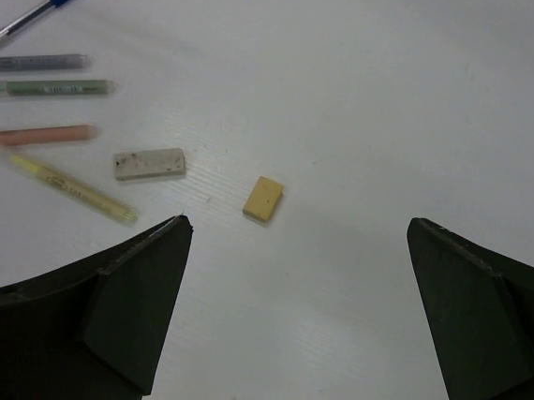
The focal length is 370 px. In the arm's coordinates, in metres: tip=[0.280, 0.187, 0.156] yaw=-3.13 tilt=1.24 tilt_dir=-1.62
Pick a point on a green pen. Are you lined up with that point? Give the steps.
Green pen: at (38, 86)
Where the gripper would land, going straight down: (263, 271)
Error right in the image ≈ -0.193 m
Error up in the image ≈ 0.143 m
Image right, in the arm's axes = (cos(yaw), sin(yaw)) = (cos(-3.13), sin(-3.13)) = (-1.000, -0.012)
Image up, in the arm's axes = (-sin(yaw), cos(yaw)) = (0.012, -1.000)
Move = error right * image right + error up * image up = -0.193 * (-1.000, -0.012) + 0.143 * (0.012, -1.000) = (0.195, -0.141) m
Goal = tip + move = (0.280, 0.187) + (0.195, -0.141) = (0.475, 0.046) m
Length of the move = sqrt(0.195^2 + (-0.141)^2) = 0.241 m
Lined up (within 0.02 m)? 0.241 >= 0.02, so no
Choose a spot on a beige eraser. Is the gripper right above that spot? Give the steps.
Beige eraser: at (265, 196)
Where the gripper would land, going straight down: (263, 271)
Error right in the image ≈ -0.001 m
Error up in the image ≈ 0.059 m
Image right, in the arm's axes = (cos(yaw), sin(yaw)) = (cos(-3.13), sin(-3.13)) = (-1.000, -0.012)
Image up, in the arm's axes = (-sin(yaw), cos(yaw)) = (0.012, -1.000)
Move = error right * image right + error up * image up = -0.001 * (-1.000, -0.012) + 0.059 * (0.012, -1.000) = (0.002, -0.059) m
Goal = tip + move = (0.280, 0.187) + (0.002, -0.059) = (0.282, 0.128) m
Length of the move = sqrt(0.002^2 + (-0.059)^2) = 0.059 m
Lined up (within 0.02 m)? 0.059 >= 0.02, so no
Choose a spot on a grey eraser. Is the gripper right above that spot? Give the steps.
Grey eraser: at (165, 161)
Where the gripper would land, going straight down: (263, 271)
Error right in the image ≈ -0.083 m
Error up in the image ≈ 0.084 m
Image right, in the arm's axes = (cos(yaw), sin(yaw)) = (cos(-3.13), sin(-3.13)) = (-1.000, -0.012)
Image up, in the arm's axes = (-sin(yaw), cos(yaw)) = (0.012, -1.000)
Move = error right * image right + error up * image up = -0.083 * (-1.000, -0.012) + 0.084 * (0.012, -1.000) = (0.084, -0.083) m
Goal = tip + move = (0.280, 0.187) + (0.084, -0.083) = (0.364, 0.104) m
Length of the move = sqrt(0.084^2 + (-0.083)^2) = 0.118 m
Lined up (within 0.02 m)? 0.118 >= 0.02, so no
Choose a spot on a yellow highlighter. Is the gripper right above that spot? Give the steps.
Yellow highlighter: at (113, 208)
Where the gripper would land, going straight down: (263, 271)
Error right in the image ≈ -0.117 m
Error up in the image ≈ 0.043 m
Image right, in the arm's axes = (cos(yaw), sin(yaw)) = (cos(-3.13), sin(-3.13)) = (-1.000, -0.012)
Image up, in the arm's axes = (-sin(yaw), cos(yaw)) = (0.012, -1.000)
Move = error right * image right + error up * image up = -0.117 * (-1.000, -0.012) + 0.043 * (0.012, -1.000) = (0.118, -0.042) m
Goal = tip + move = (0.280, 0.187) + (0.118, -0.042) = (0.398, 0.145) m
Length of the move = sqrt(0.118^2 + (-0.042)^2) = 0.125 m
Lined up (within 0.02 m)? 0.125 >= 0.02, so no
